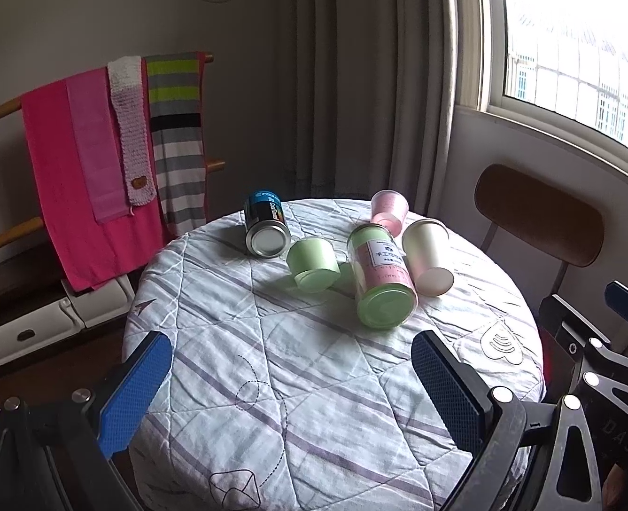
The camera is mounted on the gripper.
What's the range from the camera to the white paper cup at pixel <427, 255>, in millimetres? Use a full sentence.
From where the picture was taken, the white paper cup at pixel <427, 255> is about 347 millimetres away.
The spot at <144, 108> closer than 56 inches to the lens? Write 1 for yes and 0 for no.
1
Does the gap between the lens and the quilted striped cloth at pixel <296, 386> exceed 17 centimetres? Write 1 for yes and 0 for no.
1
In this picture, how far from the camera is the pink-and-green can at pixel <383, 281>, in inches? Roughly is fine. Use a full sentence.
The z-distance from the camera to the pink-and-green can at pixel <383, 281> is 11 inches.
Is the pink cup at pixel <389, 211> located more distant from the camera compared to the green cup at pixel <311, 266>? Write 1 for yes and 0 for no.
1
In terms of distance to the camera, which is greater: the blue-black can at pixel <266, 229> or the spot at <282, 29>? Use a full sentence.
Of the blue-black can at pixel <266, 229> and the spot at <282, 29>, the camera is farther from the spot at <282, 29>.
